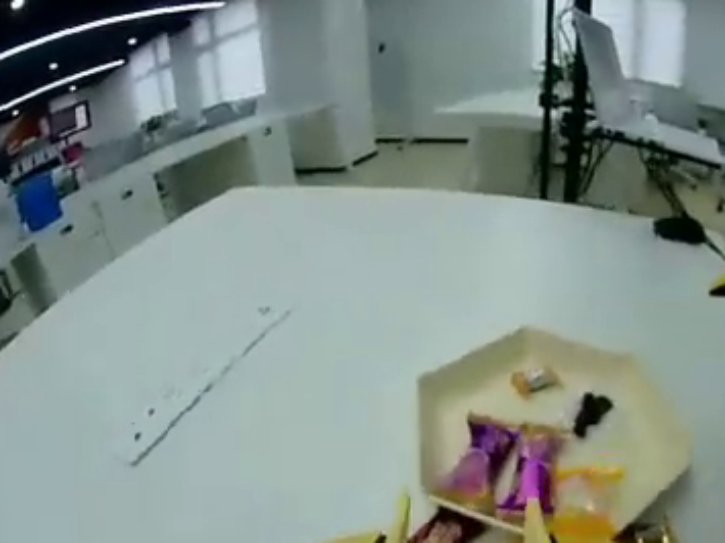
Which one is closer to the lens, point (491,274) or point (687,456), in this image? Tell me briefly.
=> Of point (491,274) and point (687,456), the lower depth value goes to point (687,456).
Point (190,60) vs point (119,337): how much deeper into the scene is the first? Tell me briefly.
=> Point (190,60) sits deeper in the scene than point (119,337), by 4.860 metres.
I want to know how far point (648,86) is from the camera. Tell me briefly.
=> Looking through the camera, point (648,86) is about 3.355 metres away.
how far point (648,86) from point (687,456)
Tell me briefly.
=> Going straight from point (648,86) to point (687,456) covers 4.514 metres.
What's the z-distance of point (139,348) from the camera? Tell me briefly.
=> Point (139,348) sits 0.532 metres from the camera.
Distance of point (491,274) relative to point (333,356)? Tell me briefly.
=> The Euclidean distance from point (333,356) to point (491,274) measures 0.235 metres.
